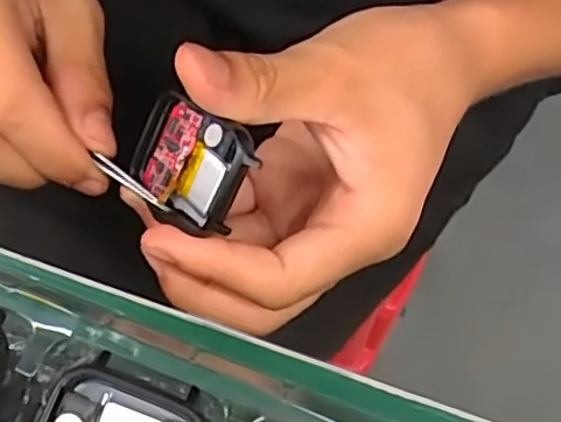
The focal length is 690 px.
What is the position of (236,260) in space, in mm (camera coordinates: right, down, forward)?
(-14, 15, 207)

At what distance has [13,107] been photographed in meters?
0.202

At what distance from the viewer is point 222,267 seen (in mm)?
206

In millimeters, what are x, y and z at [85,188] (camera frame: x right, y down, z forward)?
(-66, -8, 225)

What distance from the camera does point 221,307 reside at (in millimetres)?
226

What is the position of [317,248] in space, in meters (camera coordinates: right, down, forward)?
(0.011, 0.012, 0.214)

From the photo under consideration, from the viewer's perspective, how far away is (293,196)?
0.833 ft

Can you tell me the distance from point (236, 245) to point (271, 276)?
14mm

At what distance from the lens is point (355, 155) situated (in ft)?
0.730

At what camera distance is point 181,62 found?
193 millimetres

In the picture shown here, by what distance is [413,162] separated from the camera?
225mm

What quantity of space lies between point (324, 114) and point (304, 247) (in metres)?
0.042

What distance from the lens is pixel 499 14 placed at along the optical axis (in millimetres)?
261

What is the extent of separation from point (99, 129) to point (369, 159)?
0.088 meters

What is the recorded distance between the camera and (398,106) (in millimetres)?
225

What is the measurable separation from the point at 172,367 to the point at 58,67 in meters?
0.116

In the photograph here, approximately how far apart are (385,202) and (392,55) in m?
0.048
